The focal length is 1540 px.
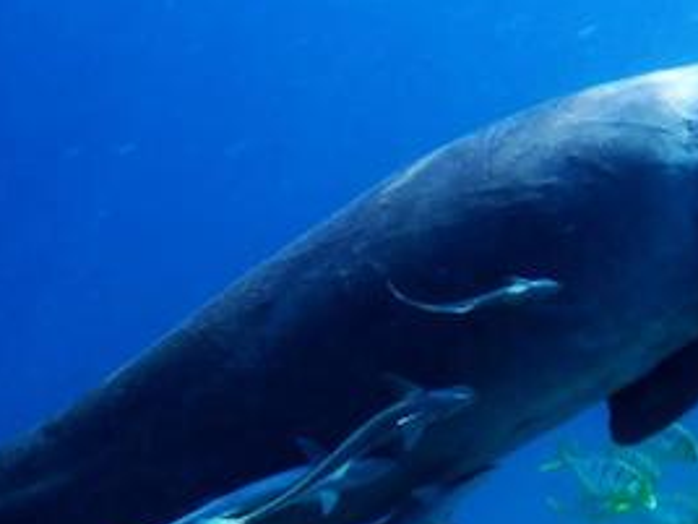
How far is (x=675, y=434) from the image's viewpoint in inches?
393

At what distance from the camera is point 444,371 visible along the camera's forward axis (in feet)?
12.8

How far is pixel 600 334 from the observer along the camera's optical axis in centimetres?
398

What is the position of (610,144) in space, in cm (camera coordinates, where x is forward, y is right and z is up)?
(410, 70, 31)

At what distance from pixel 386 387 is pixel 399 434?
24cm

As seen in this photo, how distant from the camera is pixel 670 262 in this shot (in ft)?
13.0

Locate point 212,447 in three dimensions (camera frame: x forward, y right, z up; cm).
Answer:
(399, -35, -48)

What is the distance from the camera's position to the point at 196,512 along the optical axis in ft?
12.0

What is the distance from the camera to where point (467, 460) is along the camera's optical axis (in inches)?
164

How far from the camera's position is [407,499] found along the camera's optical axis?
4149mm

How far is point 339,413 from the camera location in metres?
3.96

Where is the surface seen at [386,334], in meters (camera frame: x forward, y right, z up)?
(3.90, 0.10, -0.18)

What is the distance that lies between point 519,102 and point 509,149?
36.2 meters

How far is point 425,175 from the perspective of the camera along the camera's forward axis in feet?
14.0
